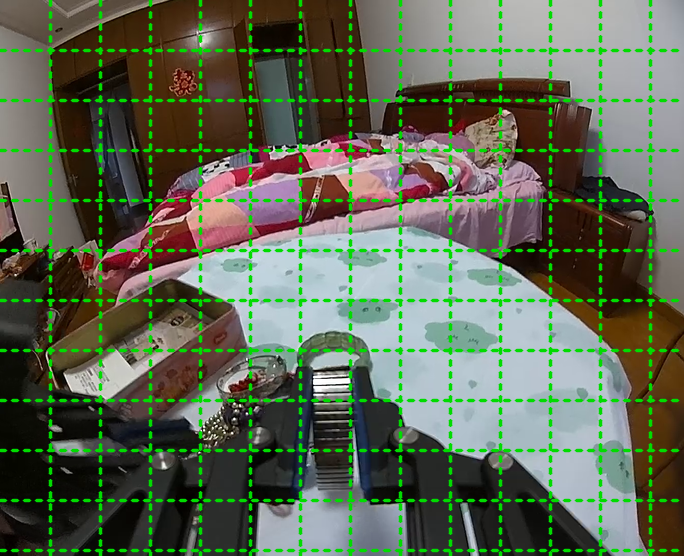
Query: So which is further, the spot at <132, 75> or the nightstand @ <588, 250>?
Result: The spot at <132, 75>
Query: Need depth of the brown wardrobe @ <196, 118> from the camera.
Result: Approximately 2.69 metres
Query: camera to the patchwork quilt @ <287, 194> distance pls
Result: Approximately 1.03 metres
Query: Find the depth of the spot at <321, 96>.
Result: Approximately 3.03 metres
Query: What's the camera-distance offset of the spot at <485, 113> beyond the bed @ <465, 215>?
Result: Approximately 0.46 metres
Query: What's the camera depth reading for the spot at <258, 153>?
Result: Approximately 2.08 metres
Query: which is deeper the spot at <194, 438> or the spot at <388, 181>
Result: The spot at <388, 181>
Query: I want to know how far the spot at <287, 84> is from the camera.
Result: Approximately 3.50 metres
